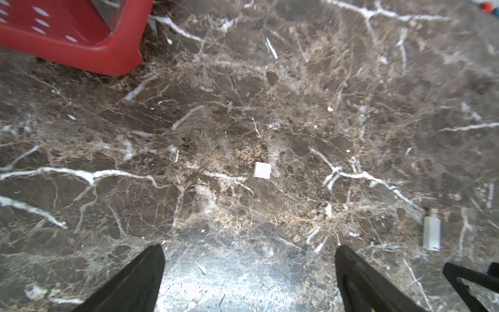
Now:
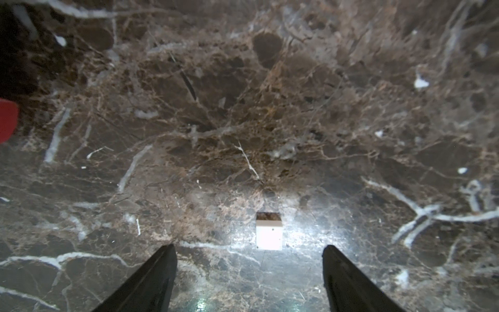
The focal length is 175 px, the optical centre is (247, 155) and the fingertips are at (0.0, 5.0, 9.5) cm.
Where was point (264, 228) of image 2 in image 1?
[261, 164]
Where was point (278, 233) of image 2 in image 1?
[268, 168]
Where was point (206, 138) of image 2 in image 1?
[235, 109]
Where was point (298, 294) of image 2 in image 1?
[273, 218]
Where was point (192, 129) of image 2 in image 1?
[229, 103]
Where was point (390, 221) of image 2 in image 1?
[321, 172]
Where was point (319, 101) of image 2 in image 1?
[291, 105]
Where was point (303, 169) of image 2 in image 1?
[282, 137]
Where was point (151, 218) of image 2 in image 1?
[188, 151]
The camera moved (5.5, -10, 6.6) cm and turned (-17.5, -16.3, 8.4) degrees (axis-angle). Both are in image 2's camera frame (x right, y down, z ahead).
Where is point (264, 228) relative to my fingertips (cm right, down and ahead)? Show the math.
In image 1: (261, 164)
Lens distortion: small
Without the rotation = (261, 164) rotated by (17.5, 16.3, -8.4) degrees = (313, 102)
Disparity in y = 102 - 228 = -126 px
Pixels from centre = 102 - 155 = -53 px
Depth = (focal length * move down - pixels from centre * move ahead) / disparity = (175 * (-10) - (-53) * 6.6) / (-126) = (-1750 - (-349.8)) / (-126) = -1400.2 / (-126) = 11.1 cm
Right of the camera ~ 1.1 cm
Down from the camera ~ 4.3 cm
From the fingertips = (right, down, depth) - fingertips = (1.1, 4.3, 11.1) - (0.0, 5.0, 9.5) = (1.1, -0.7, 1.6) cm
If I closed now, would that point be between the fingertips? no
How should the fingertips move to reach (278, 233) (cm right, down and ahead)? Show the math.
In image 1: (268, 168)
Lens distortion: small
Without the rotation = (268, 168) rotated by (17.5, 16.3, -8.4) degrees = (321, 105)
Disparity in y = 105 - 233 = -128 px
Pixels from centre = 105 - 155 = -50 px
Depth = (focal length * move down - pixels from centre * move ahead) / disparity = (175 * (-10) - (-50) * 6.6) / (-128) = (-1750 - (-330)) / (-128) = -1420 / (-128) = 11.1 cm
Right of the camera ~ 2.0 cm
Down from the camera ~ 4.6 cm
From the fingertips = (right, down, depth) - fingertips = (2.0, 4.6, 11.1) - (0.0, 5.0, 9.5) = (2.0, -0.4, 1.6) cm
If I closed now, would that point be between the fingertips? no
